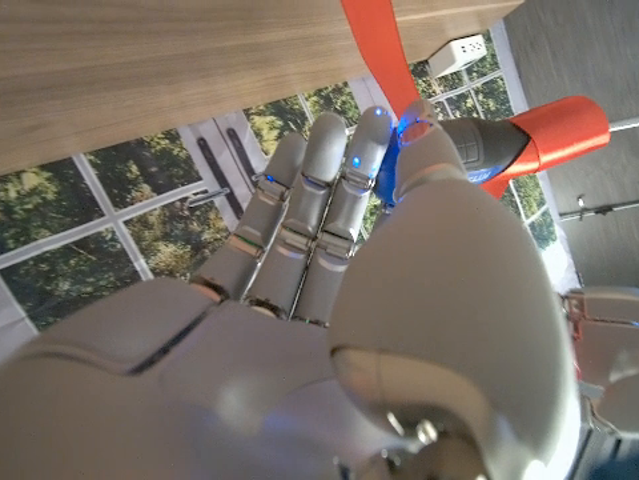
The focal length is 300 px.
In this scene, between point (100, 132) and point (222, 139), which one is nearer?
point (100, 132)

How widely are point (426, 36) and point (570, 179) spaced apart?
65.65 inches

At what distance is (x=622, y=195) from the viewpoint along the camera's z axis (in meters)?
1.455

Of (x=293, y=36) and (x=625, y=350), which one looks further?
(x=293, y=36)

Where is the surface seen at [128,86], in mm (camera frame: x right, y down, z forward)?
(-184, -139, 320)

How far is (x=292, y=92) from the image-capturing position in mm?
525

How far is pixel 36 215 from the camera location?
1.262ft

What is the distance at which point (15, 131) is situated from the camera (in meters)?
0.313

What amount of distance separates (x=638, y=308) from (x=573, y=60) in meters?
1.829

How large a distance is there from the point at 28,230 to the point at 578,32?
2123 millimetres

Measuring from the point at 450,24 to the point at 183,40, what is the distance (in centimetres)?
51.2

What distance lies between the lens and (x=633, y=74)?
126.3cm

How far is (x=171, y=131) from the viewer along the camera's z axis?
45.3 cm

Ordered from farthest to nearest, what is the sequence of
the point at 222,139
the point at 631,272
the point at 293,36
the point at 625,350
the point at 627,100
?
the point at 631,272, the point at 627,100, the point at 222,139, the point at 293,36, the point at 625,350

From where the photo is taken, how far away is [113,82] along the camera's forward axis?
1.001 feet

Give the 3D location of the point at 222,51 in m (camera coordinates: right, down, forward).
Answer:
(-0.099, -0.183, 0.333)

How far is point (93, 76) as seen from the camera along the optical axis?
28.7 centimetres

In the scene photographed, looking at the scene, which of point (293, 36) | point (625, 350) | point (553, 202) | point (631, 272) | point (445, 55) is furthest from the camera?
point (631, 272)

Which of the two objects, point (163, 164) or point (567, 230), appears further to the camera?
point (567, 230)

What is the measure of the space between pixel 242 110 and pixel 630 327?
21.47 inches

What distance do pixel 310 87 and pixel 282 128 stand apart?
0.091 meters

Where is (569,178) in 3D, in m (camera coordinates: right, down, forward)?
(1.502, -0.346, 1.613)

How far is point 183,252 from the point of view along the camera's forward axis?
43.4 cm
